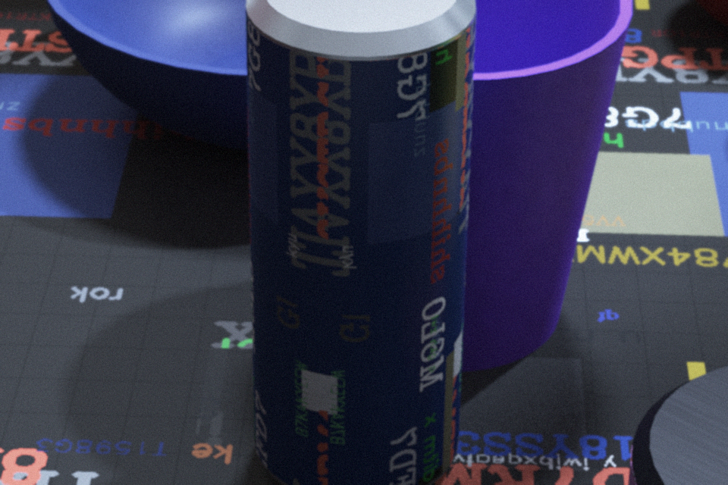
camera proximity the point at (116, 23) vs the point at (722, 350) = The point at (722, 350).
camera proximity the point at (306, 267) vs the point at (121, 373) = The point at (306, 267).
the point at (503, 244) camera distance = 0.588 m.
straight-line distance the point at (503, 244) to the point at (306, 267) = 0.080 m.
